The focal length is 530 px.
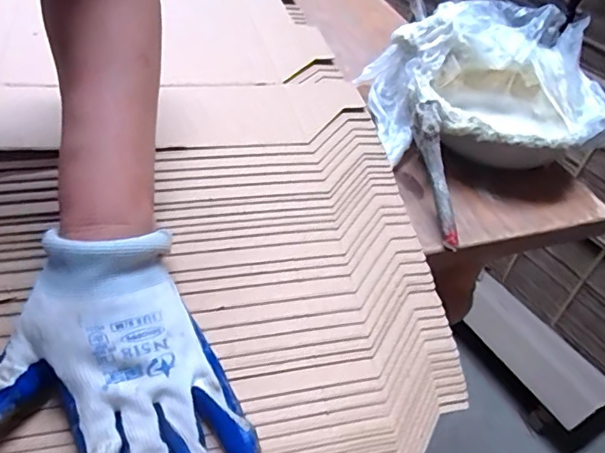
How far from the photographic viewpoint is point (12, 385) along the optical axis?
11.53 inches

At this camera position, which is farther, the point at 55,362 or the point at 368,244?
the point at 368,244

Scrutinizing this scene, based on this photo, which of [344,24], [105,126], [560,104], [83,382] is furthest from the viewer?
[344,24]

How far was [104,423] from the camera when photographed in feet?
0.966

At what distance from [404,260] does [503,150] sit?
0.219 metres

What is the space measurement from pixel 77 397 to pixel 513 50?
56.1 centimetres

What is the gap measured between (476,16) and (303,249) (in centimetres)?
40.7

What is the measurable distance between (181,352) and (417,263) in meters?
0.209

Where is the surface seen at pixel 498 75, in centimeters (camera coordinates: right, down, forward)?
(24.3, -18.8, 66.3)

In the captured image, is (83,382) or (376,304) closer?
(83,382)

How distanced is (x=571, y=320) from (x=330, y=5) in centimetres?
89.6

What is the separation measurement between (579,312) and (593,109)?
79.9 centimetres

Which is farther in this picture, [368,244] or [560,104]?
[560,104]

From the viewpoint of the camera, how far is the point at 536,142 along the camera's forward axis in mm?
525

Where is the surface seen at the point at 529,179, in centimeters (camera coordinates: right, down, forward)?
(25.1, -5.2, 59.4)

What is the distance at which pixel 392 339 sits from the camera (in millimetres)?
393

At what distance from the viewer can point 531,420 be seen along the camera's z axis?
1.232 meters

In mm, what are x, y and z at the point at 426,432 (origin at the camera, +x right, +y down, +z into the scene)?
(84, 139, 368)

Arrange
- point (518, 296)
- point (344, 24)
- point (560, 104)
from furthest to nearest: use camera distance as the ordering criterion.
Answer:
point (518, 296) → point (344, 24) → point (560, 104)

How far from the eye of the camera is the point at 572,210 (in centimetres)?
55.9

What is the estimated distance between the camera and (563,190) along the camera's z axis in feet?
1.909

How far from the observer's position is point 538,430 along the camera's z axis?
1.222 m

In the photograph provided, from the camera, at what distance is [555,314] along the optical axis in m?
1.280
